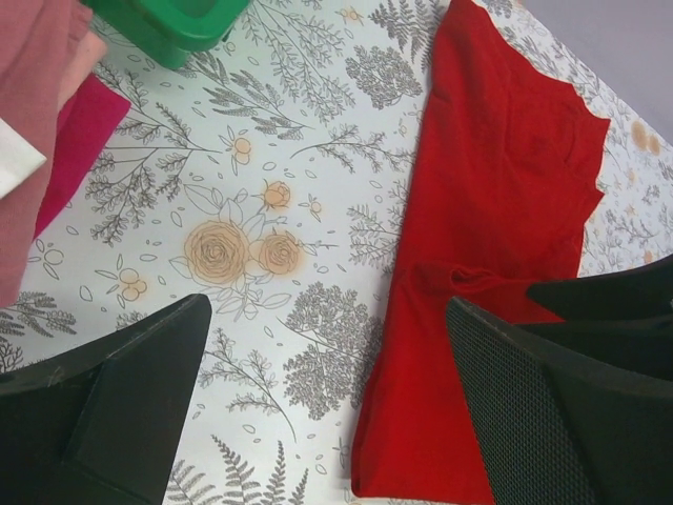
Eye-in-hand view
Prompt: So is the red cloth at (506,195) left of the fingers, or right of them?
[A] left [B] right
Response: [B] right

Prompt: does the gripper need to shift right to line up with the green tray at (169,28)
[A] No [B] Yes
Response: [A] No

Prompt: Checking: how far is the green tray from my camera right now?
[A] 19.2 cm [B] 32.2 cm
Response: [A] 19.2 cm

Prompt: If the end effector travels 40 cm straight along where it's pointed, does it stop short of the red cloth at (506,195)?
[A] Yes [B] No
Response: [B] No

